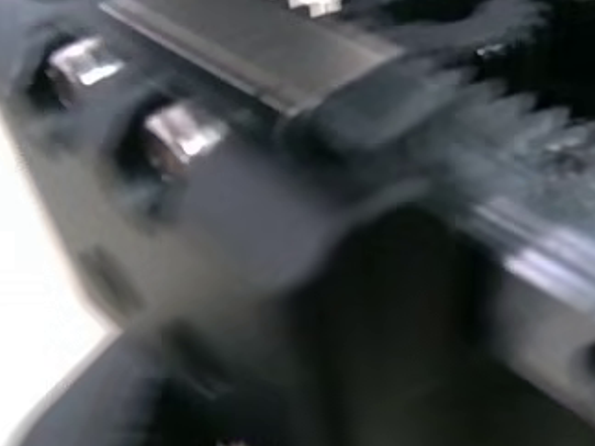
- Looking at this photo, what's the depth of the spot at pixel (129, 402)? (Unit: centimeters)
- Roughly 7.0 centimeters.
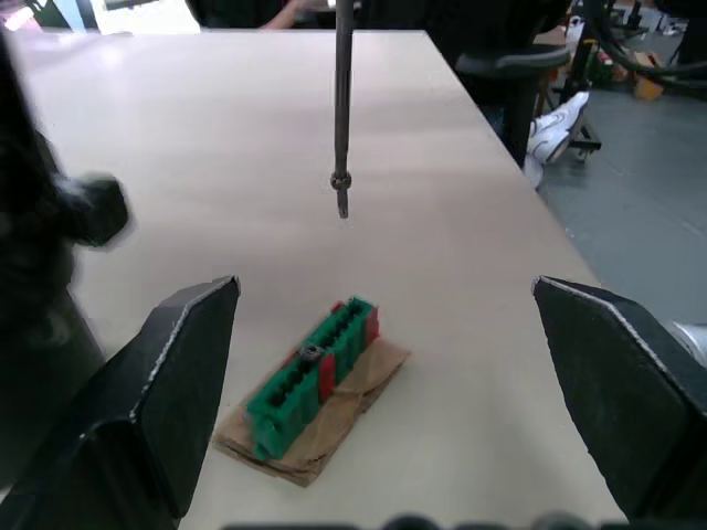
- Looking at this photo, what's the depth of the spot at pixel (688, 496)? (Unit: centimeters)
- Roughly 5.9 centimeters.
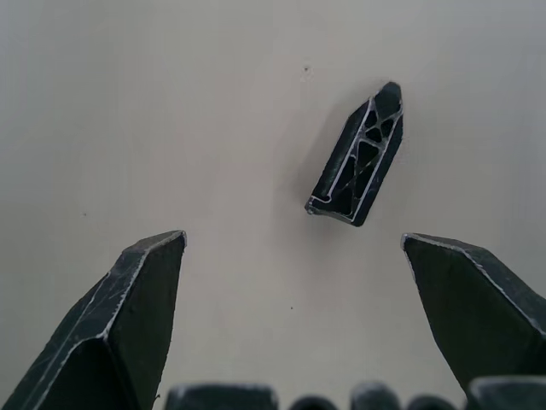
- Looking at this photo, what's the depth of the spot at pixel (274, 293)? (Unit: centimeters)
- Roughly 16.7 centimeters.
